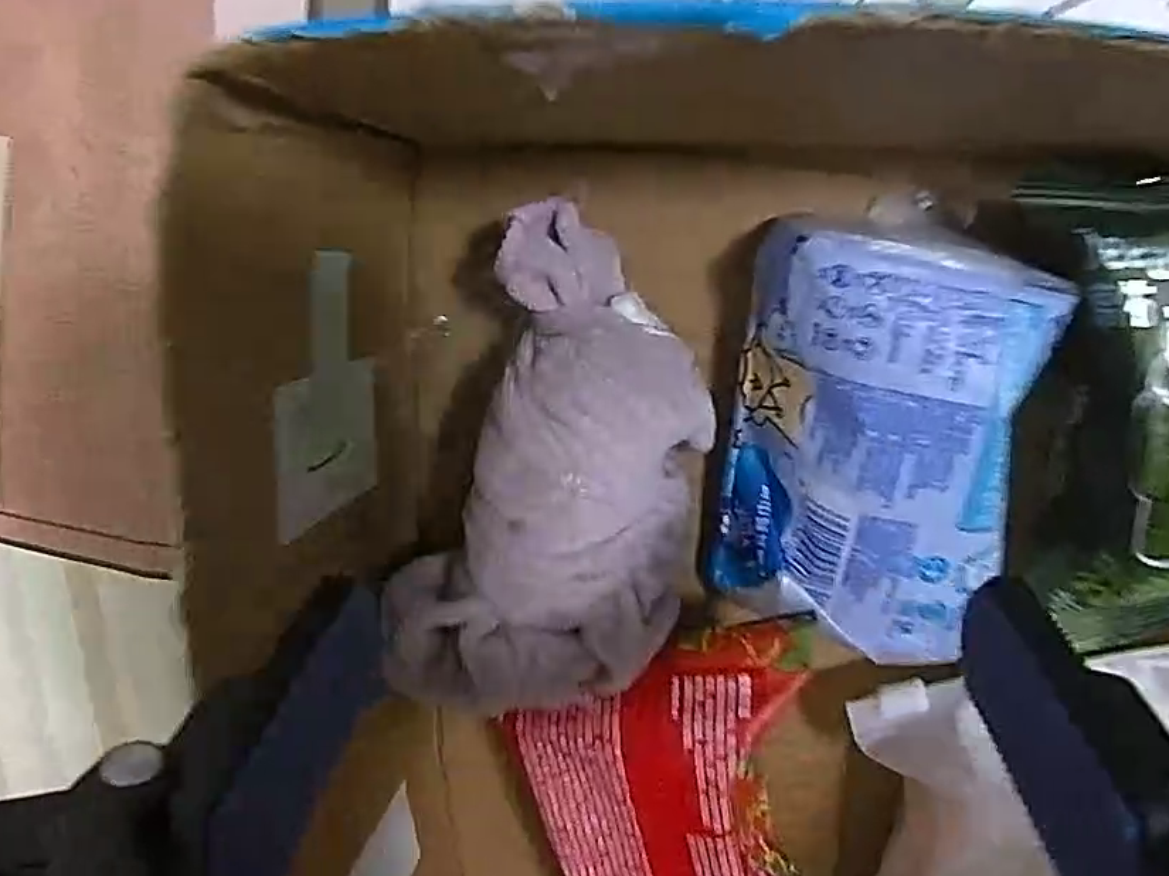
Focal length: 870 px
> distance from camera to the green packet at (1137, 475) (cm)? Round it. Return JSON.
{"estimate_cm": 17}
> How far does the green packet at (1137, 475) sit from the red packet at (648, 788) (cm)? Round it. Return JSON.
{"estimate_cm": 13}
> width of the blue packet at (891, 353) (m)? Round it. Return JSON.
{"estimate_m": 0.06}
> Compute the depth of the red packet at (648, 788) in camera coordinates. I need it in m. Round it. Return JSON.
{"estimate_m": 0.19}
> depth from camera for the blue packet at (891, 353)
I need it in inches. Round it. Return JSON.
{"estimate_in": 7}
